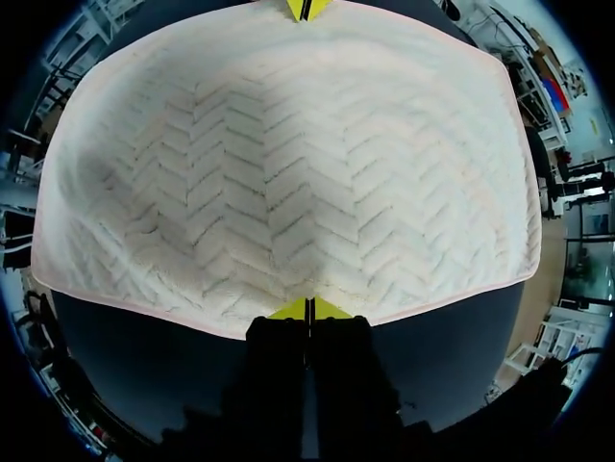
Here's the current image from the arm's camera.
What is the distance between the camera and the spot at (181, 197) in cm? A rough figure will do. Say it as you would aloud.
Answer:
eleven centimetres
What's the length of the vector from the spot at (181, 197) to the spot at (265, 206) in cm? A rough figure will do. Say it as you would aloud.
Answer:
six centimetres
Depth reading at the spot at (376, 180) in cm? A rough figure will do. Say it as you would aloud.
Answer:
thirteen centimetres
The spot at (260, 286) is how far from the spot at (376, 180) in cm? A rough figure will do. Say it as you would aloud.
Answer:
ten centimetres
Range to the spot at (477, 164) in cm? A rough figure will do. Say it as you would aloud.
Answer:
fourteen centimetres
